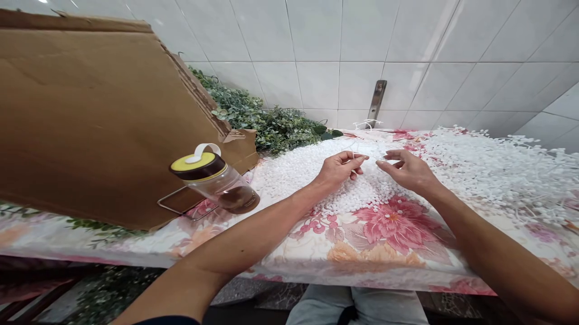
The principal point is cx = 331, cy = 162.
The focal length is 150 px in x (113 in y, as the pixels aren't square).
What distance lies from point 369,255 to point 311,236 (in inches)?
4.43

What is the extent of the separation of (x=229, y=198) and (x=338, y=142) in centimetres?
36.2

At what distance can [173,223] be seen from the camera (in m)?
0.317

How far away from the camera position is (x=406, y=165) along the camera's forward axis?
0.299 metres

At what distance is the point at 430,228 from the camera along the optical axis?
29.9 centimetres

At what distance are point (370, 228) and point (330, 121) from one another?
556 mm

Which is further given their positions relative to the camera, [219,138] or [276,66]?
[276,66]

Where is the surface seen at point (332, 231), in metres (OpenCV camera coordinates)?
(0.002, 0.184, 0.292)

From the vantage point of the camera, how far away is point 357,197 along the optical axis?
345 mm

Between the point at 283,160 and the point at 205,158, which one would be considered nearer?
the point at 205,158

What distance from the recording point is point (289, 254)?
0.863ft

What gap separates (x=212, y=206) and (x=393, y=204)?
43.1 centimetres

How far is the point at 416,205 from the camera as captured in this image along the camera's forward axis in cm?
34.4

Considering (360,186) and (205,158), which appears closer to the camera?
(205,158)

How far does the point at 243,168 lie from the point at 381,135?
53.0 centimetres

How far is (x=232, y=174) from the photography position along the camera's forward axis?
0.865ft

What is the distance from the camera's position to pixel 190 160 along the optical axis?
0.224 metres

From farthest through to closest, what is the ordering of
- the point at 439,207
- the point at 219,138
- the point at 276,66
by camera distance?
the point at 276,66 → the point at 219,138 → the point at 439,207

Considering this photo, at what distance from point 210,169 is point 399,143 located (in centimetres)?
58.8

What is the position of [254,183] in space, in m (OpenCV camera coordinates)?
(-0.214, 0.077, 0.406)

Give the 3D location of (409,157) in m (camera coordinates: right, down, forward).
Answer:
(0.163, -0.015, 0.306)

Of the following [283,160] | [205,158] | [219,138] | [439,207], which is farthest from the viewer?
[283,160]

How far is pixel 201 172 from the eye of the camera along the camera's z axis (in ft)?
0.745
